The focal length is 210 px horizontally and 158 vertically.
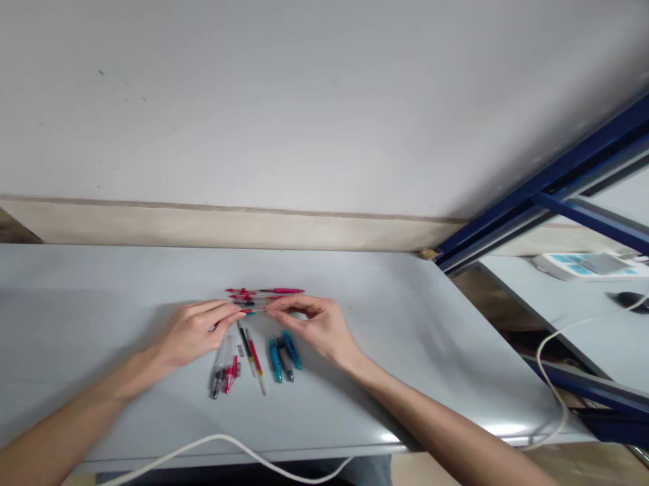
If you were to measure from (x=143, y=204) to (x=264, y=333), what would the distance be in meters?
0.383

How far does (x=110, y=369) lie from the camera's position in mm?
200

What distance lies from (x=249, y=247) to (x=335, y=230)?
19.4 cm

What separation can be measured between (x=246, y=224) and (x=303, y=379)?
1.119ft

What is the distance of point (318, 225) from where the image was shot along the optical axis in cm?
45.6

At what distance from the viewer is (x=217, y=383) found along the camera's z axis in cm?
25.1

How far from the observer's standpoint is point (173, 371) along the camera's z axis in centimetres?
21.9

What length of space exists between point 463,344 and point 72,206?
87.2 centimetres

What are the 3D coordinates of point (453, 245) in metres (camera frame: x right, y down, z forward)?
(0.268, 0.006, 0.566)

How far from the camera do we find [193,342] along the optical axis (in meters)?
0.224

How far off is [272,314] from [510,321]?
1.333 meters

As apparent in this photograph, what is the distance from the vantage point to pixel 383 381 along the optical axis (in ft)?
0.858

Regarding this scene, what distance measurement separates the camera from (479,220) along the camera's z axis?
51.8cm

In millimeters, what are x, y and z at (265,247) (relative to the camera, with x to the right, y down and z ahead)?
(-134, 13, 467)

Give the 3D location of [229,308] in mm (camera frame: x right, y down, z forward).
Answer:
(-124, 116, 261)

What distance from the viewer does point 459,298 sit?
0.524 metres

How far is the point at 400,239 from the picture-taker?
1.768ft
